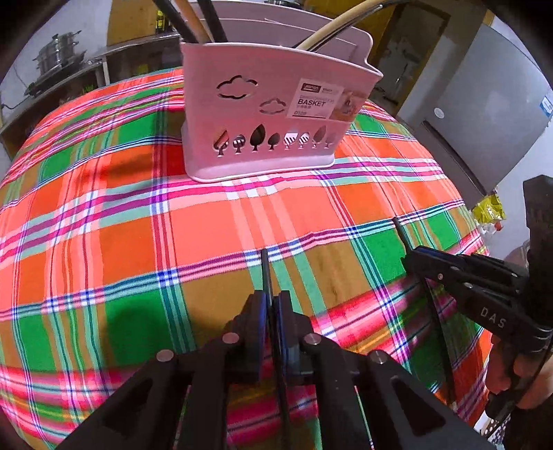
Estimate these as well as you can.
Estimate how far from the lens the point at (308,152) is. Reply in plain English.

The depth of the point at (308,152) is 18.0 cm.

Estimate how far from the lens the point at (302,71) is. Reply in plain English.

The depth of the point at (302,71) is 9.9 cm.

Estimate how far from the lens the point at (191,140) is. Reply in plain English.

The depth of the point at (191,140) is 13.0 cm.

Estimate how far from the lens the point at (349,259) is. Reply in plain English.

The depth of the point at (349,259) is 15.1 cm.

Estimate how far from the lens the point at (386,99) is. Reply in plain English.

The depth of the point at (386,99) is 263.3 cm.

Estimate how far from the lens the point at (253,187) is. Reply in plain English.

The depth of the point at (253,187) is 16.3 cm.

